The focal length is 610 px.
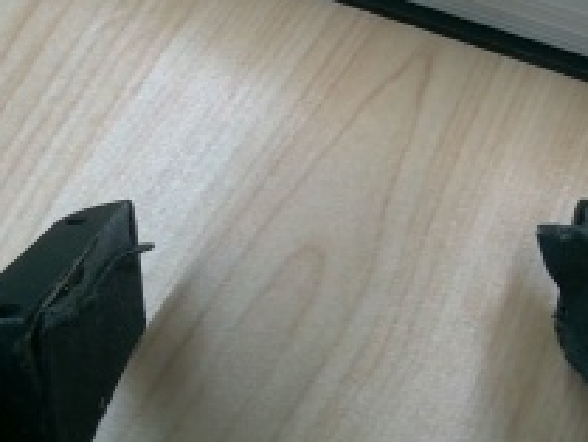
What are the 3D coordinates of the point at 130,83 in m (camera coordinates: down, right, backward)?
(-0.028, -0.033, -0.127)

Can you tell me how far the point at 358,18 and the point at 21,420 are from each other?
102mm

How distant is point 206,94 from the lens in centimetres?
12.5

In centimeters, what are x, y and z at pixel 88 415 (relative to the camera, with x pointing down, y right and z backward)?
(2.4, -2.5, -7.4)

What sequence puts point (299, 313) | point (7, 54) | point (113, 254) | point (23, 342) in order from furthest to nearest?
1. point (7, 54)
2. point (299, 313)
3. point (113, 254)
4. point (23, 342)

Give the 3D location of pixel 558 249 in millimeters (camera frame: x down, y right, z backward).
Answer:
(4, 39, -89)

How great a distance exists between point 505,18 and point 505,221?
0.04 m

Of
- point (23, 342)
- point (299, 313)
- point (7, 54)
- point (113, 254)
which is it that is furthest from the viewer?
point (7, 54)

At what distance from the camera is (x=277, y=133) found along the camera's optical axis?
121 mm

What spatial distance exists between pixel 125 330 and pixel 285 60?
0.07 m

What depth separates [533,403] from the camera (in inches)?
3.83

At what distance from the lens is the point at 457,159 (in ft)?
0.38

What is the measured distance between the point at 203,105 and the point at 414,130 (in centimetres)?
4.2

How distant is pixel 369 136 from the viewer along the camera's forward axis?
0.12 metres

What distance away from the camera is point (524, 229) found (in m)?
0.11

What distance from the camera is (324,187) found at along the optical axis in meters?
0.12

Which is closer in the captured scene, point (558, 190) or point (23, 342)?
point (23, 342)

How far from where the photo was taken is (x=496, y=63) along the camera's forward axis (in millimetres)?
125

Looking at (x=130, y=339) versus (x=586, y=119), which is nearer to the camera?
(x=130, y=339)

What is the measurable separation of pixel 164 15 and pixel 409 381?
9.1 cm

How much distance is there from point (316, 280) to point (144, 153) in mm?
42

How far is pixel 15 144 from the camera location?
0.12 metres

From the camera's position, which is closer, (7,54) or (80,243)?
(80,243)
